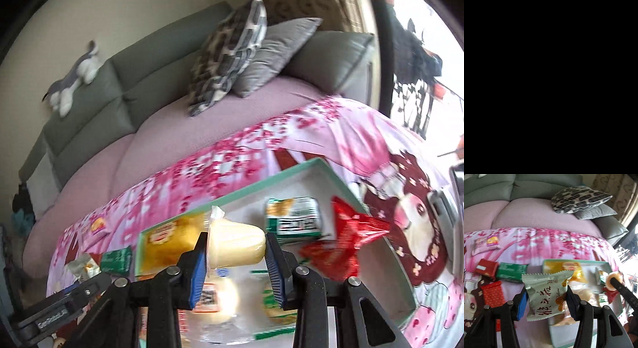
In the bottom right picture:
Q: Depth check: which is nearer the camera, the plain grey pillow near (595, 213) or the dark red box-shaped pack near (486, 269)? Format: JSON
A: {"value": "dark red box-shaped pack"}
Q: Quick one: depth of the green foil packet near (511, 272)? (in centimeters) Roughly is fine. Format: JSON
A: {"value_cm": 17}
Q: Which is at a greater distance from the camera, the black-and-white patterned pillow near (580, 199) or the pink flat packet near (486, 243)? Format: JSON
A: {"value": "black-and-white patterned pillow"}
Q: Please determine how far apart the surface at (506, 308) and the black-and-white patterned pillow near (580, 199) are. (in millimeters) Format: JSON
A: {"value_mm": 582}
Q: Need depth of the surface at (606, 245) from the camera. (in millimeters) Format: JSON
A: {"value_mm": 431}
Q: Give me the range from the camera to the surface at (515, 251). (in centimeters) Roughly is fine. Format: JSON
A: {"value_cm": 23}
